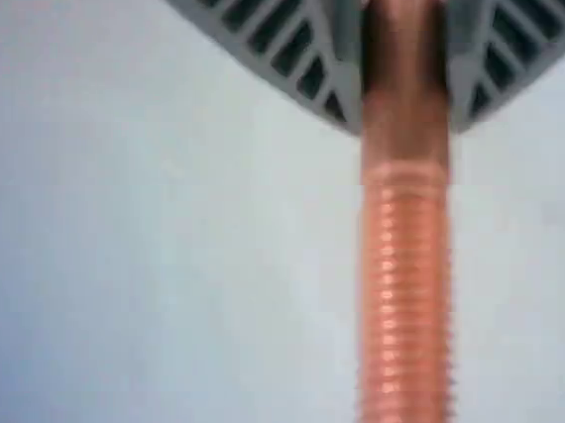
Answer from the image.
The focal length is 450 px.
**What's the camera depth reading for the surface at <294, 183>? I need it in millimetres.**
141mm

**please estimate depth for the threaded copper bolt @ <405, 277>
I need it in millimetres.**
77mm

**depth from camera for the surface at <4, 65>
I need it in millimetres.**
128mm

